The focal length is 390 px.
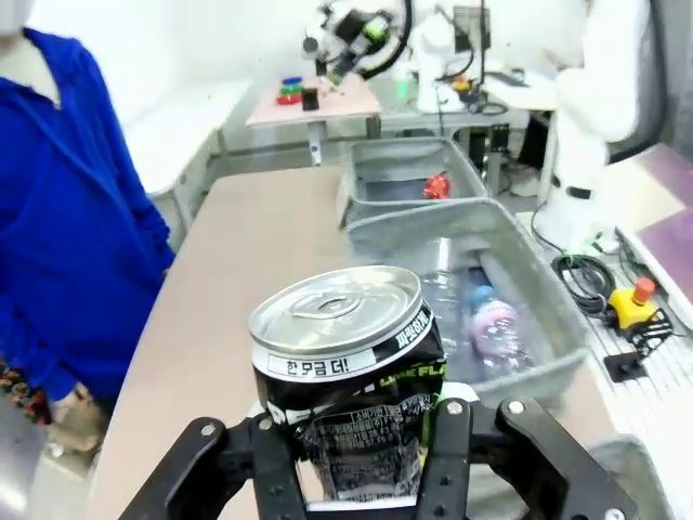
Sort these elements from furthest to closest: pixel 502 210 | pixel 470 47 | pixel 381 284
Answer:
pixel 470 47
pixel 502 210
pixel 381 284

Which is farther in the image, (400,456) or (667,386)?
(667,386)

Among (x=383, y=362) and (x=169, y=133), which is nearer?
(x=383, y=362)

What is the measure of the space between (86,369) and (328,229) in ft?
1.782

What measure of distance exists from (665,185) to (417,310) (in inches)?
43.26

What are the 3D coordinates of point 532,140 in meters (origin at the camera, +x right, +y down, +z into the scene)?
(1.143, -0.775, 2.162)

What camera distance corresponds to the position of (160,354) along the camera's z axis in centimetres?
48.2

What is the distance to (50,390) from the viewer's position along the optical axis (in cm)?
56.5

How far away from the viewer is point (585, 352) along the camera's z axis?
1.015 feet

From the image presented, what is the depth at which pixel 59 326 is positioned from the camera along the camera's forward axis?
554 millimetres

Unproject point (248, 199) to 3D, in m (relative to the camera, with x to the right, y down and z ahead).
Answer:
(-0.208, -0.139, 0.805)

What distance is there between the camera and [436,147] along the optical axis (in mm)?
810

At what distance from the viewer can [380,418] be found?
0.337 feet

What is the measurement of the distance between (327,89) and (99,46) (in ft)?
4.357

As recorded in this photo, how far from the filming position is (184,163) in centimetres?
106.8

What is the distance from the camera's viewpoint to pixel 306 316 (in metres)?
0.113

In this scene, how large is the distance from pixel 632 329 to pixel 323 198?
653mm
